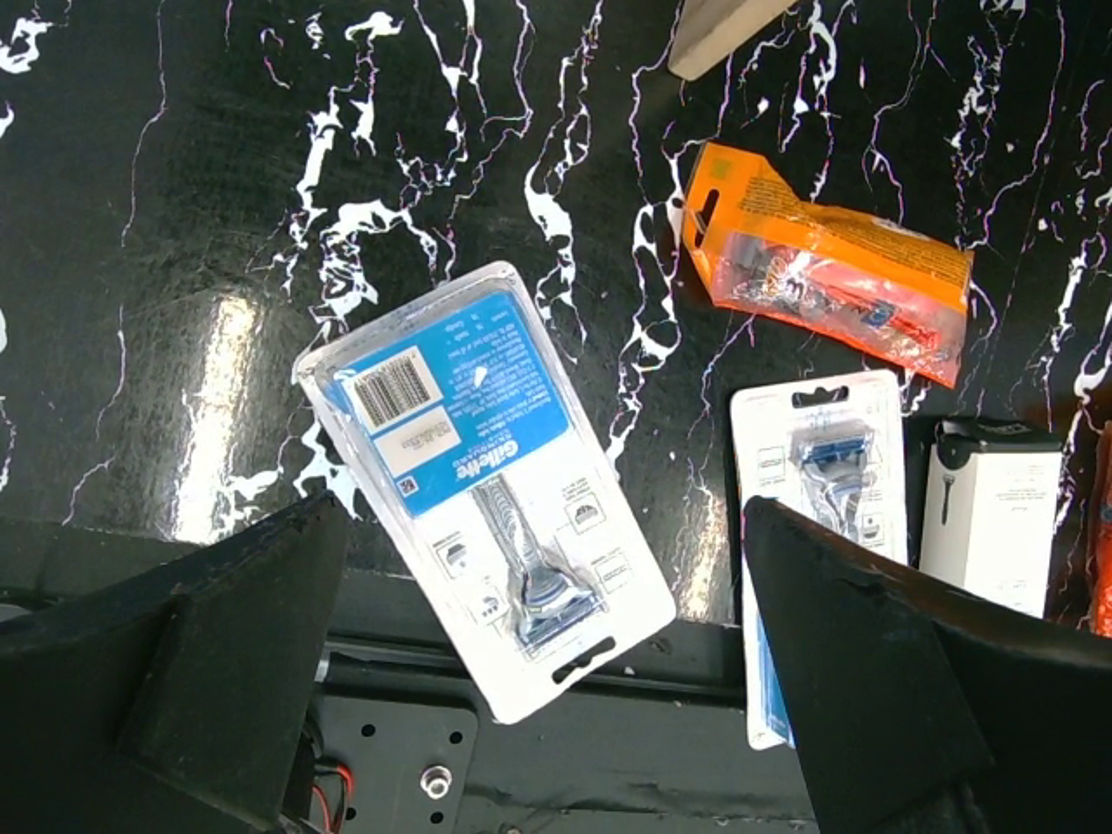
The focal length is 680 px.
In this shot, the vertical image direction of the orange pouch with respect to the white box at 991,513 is up.
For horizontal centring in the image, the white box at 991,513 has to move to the left.
